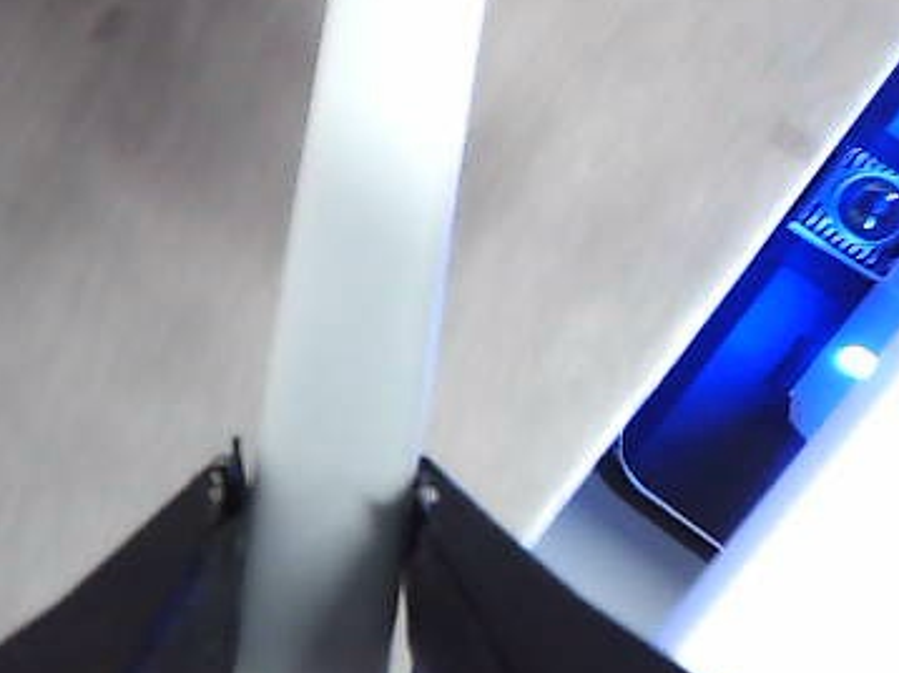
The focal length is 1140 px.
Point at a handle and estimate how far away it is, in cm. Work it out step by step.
Pixel: (390, 114)
Endpoints: (288, 250), (445, 272)
Apparent span = sqrt((445 - 288)**2 + (272 - 250)**2) = 159 px
True span ~ 1.6 cm
Distance = focal length * true span / apparent span = 1140 * 1.6 / 159 = 11.5 cm
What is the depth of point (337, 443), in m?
0.115
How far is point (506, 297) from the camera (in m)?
0.262
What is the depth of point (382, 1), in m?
0.117
